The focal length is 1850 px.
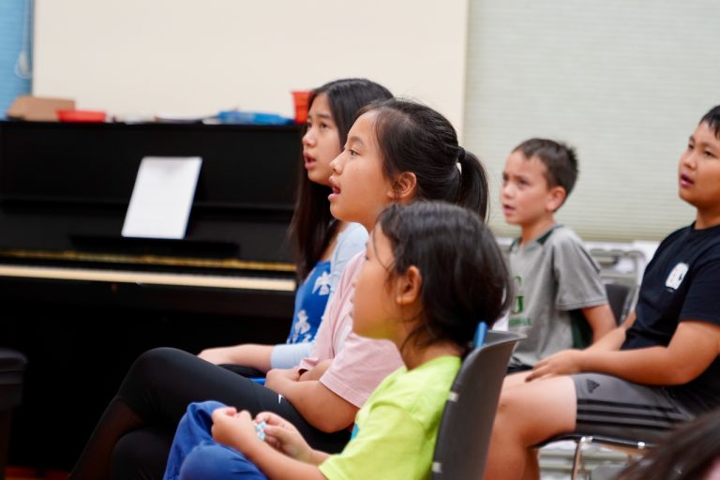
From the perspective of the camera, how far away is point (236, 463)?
102 inches

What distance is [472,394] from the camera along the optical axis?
2432 millimetres

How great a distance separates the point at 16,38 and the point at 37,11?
344 mm

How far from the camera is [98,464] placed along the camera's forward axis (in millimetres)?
3617

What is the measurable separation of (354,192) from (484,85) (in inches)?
190

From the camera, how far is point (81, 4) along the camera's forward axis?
27.0 feet

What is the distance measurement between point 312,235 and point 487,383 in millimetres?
2082

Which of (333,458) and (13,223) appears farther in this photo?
(13,223)

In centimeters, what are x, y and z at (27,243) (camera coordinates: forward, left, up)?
(696, 125, -1)

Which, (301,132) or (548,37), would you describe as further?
(548,37)

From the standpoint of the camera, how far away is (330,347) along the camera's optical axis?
3.60 meters

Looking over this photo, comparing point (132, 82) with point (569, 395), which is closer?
point (569, 395)

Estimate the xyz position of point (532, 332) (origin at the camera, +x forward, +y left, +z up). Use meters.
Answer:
(5.44, -0.51, -0.27)

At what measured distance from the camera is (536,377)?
464 centimetres

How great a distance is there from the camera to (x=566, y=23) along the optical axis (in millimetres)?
8242

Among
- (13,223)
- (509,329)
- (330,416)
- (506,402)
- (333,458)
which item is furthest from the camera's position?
(13,223)

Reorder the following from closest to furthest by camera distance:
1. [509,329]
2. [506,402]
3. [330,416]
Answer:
[330,416] → [506,402] → [509,329]

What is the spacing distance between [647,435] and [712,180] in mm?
661

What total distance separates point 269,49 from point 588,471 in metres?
2.50

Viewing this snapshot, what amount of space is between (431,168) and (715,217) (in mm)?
1161

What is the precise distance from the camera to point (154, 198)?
22.9 feet

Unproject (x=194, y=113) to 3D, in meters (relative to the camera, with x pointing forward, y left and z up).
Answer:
(8.20, 0.73, 0.56)

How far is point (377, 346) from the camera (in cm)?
309
